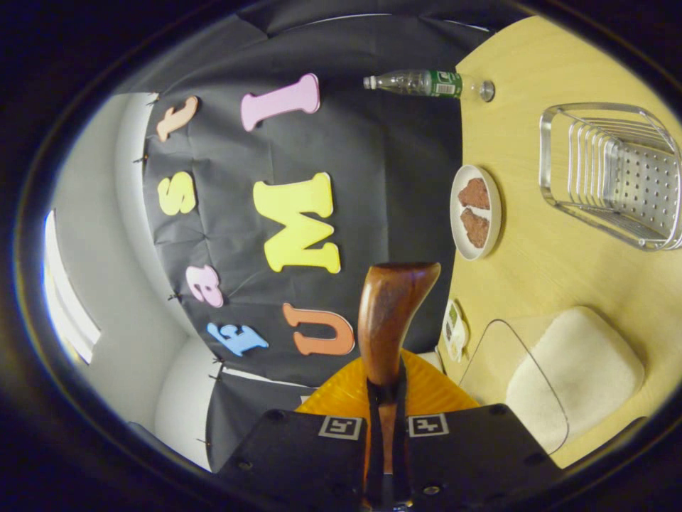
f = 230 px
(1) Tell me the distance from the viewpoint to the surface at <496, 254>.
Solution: Around 355 millimeters.
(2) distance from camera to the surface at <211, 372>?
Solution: Around 1122 millimeters.
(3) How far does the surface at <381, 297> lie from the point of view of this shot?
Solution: Around 84 millimeters.
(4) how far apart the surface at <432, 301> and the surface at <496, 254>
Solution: Around 415 millimeters.
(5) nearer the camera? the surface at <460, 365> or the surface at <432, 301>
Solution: The surface at <460, 365>.
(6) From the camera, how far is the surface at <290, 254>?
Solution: Around 795 millimeters.
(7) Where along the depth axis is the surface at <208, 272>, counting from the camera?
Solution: Around 908 millimeters.
